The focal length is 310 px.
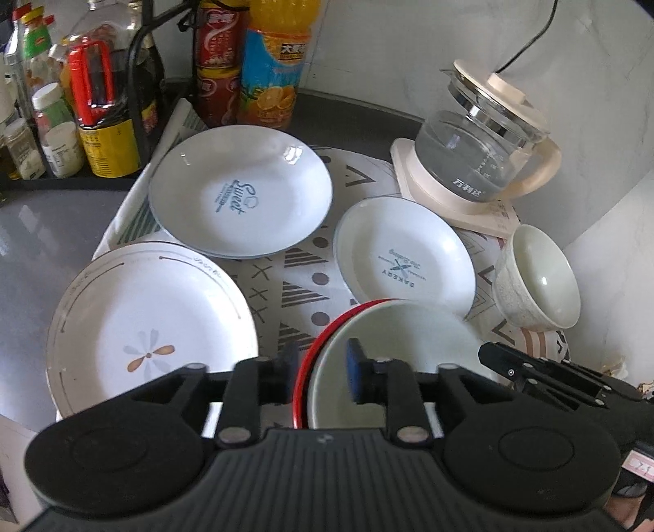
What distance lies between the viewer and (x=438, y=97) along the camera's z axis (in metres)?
0.442

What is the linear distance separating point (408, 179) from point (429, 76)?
199 millimetres

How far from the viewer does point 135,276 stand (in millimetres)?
262

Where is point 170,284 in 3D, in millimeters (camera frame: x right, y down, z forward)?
(-150, 10, 270)

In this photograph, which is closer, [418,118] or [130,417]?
[130,417]

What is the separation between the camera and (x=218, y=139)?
1.164 feet

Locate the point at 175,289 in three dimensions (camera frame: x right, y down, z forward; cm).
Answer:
(-14.4, 1.6, 27.0)

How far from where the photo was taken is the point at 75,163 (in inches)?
11.64

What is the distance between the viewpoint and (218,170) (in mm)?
364

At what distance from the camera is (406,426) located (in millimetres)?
63

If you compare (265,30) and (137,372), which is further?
(265,30)

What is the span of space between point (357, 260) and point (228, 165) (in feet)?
0.680

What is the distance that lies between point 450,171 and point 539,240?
182 millimetres

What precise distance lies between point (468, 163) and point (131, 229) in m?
0.411

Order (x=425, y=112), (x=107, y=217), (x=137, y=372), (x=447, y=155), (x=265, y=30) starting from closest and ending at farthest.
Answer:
(x=137, y=372)
(x=265, y=30)
(x=107, y=217)
(x=447, y=155)
(x=425, y=112)

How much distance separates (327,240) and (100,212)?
0.960 ft

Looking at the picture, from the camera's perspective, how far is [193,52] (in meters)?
0.323

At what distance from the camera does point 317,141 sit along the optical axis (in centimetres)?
43.6

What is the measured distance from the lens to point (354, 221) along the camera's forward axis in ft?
1.134

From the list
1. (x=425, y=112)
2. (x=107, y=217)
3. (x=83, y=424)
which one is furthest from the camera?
(x=425, y=112)

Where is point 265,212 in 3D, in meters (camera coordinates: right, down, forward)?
(-0.069, -0.073, 0.351)

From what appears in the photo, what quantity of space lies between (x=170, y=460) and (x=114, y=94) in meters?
0.347

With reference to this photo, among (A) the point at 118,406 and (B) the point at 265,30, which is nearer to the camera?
(A) the point at 118,406
